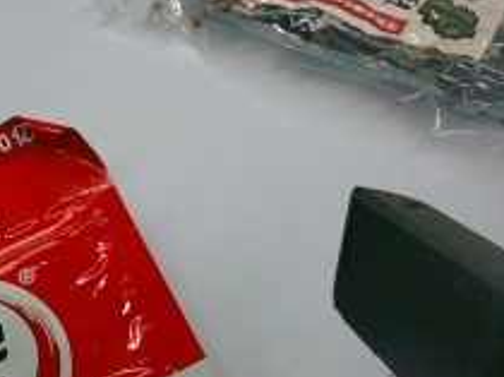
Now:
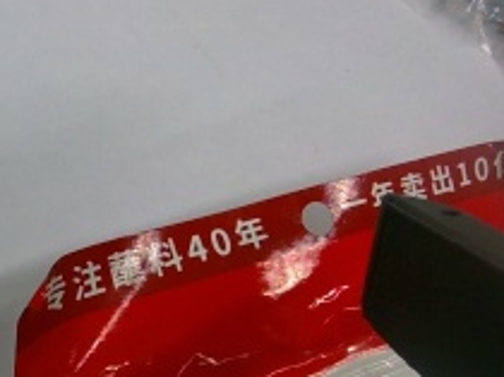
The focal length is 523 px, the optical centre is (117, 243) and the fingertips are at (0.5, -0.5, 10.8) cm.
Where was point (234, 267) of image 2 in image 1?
out of view
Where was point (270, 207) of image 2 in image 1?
out of view
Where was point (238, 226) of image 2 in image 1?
out of view
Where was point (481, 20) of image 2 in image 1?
[178, 22]
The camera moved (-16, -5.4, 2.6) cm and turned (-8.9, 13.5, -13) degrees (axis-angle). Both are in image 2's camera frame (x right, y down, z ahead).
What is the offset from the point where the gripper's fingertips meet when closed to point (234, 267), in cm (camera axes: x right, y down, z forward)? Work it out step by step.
In image 1: out of view, so can't triangulate
Estimated depth ≈ 11.3 cm
Right of the camera = (x − centre x) × depth ÷ focal length = (234 − 117) × 11.3 ÷ 523 = 2.5 cm
Down from the camera = (y − centre y) × depth ÷ focal length = (267 − 243) × 11.3 ÷ 523 = 0.5 cm
Offset = (right, down, depth) − fingertips = (2.5, 0.5, 11.3) − (0.5, -0.5, 10.8) = (2.0, 1.0, 0.5) cm
Between the fingers? maybe
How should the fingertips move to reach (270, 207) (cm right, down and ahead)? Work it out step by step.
In image 1: out of view, so can't triangulate
Estimated depth ≈ 11.8 cm
Right of the camera = (x − centre x) × depth ÷ focal length = (270 − 117) × 11.8 ÷ 523 = 3.5 cm
Down from the camera = (y − centre y) × depth ÷ focal length = (207 − 243) × 11.8 ÷ 523 = -0.8 cm
Offset = (right, down, depth) − fingertips = (3.5, -0.8, 11.8) − (0.5, -0.5, 10.8) = (3.0, -0.3, 1.0) cm
Between the fingers? maybe
